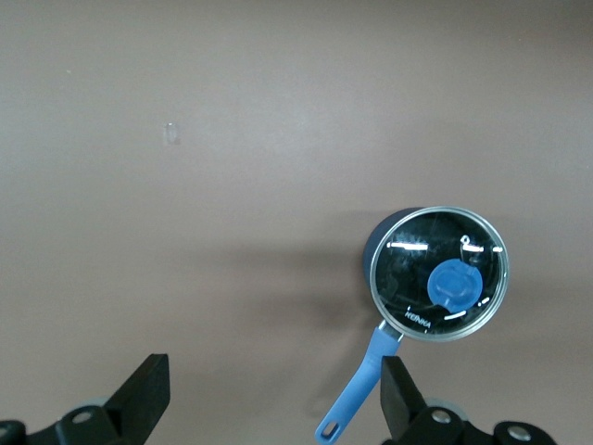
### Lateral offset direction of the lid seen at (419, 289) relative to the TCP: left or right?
Right

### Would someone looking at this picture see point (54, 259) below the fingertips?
No

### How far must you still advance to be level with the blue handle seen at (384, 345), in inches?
Approx. 11.1 in

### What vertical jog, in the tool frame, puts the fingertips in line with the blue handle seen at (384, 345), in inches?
4.5 in down

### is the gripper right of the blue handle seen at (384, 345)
No

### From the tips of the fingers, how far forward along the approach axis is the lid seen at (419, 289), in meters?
Approx. 0.275 m

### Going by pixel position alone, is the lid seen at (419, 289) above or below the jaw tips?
Above

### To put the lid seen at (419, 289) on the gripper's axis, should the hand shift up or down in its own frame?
Down

